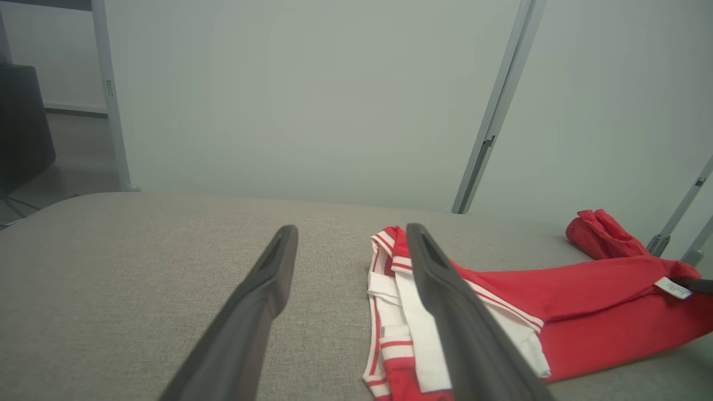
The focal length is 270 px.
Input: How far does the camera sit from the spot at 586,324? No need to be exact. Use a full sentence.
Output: The distance between the lens and the spot at 586,324 is 30 cm.
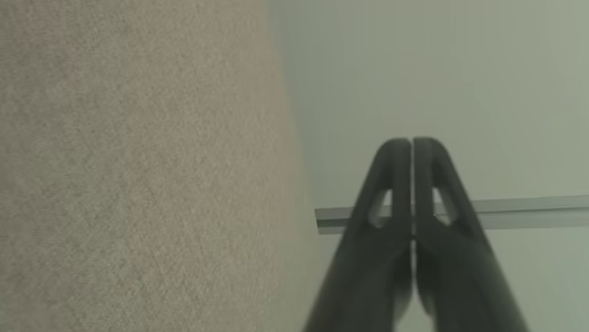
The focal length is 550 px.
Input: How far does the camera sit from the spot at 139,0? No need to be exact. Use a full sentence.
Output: The distance between the lens and the spot at 139,0 is 27 cm.
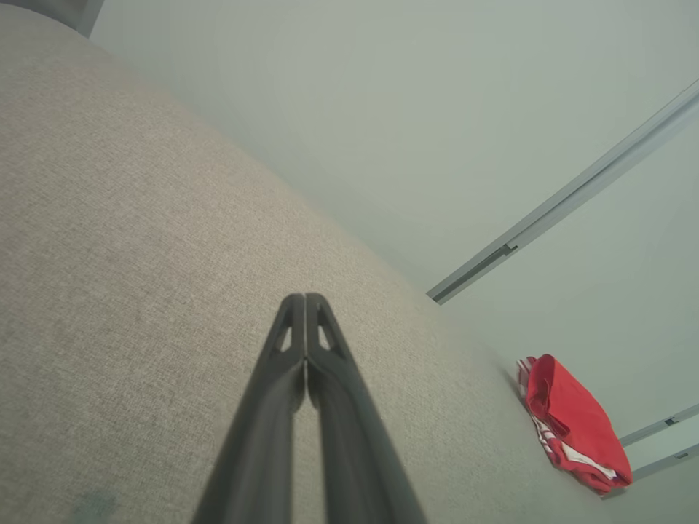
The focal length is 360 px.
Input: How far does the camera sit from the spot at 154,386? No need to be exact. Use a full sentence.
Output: The distance between the lens and the spot at 154,386 is 18 cm.
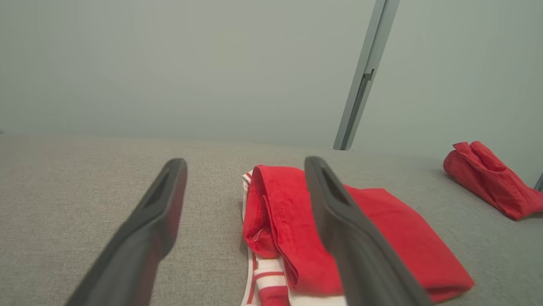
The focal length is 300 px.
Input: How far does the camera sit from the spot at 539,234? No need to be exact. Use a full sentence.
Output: The distance between the lens and the spot at 539,234 is 46 cm.
